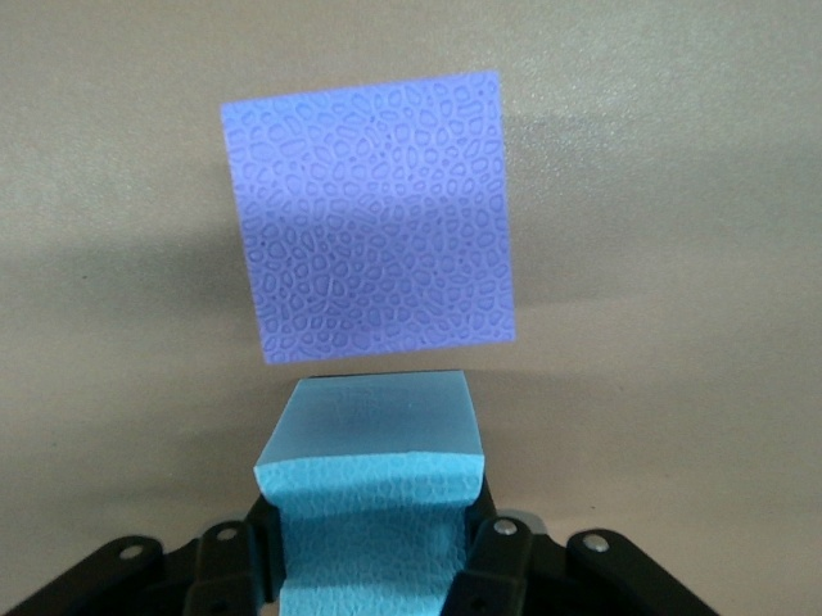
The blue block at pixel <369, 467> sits 0.129 meters from the camera.
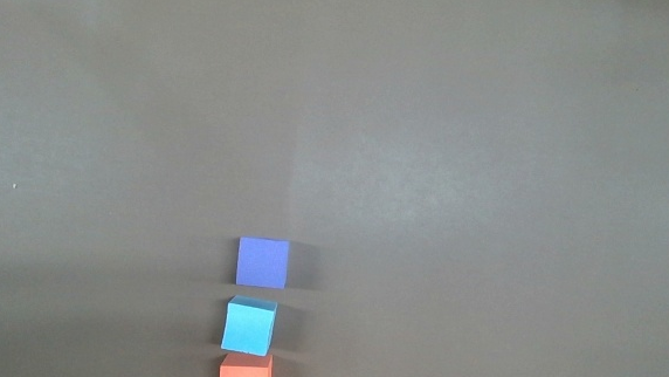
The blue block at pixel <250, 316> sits 0.578 meters from the camera.
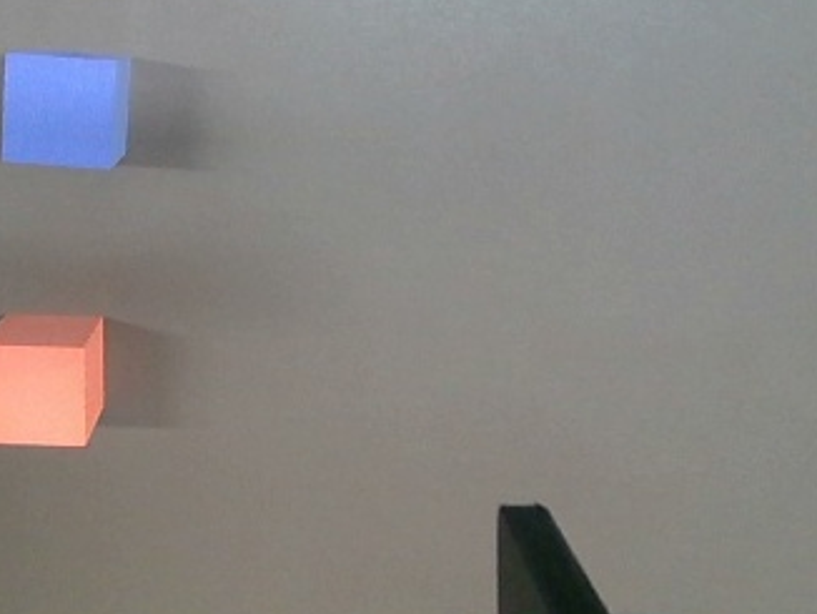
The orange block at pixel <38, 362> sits 0.556 meters from the camera.
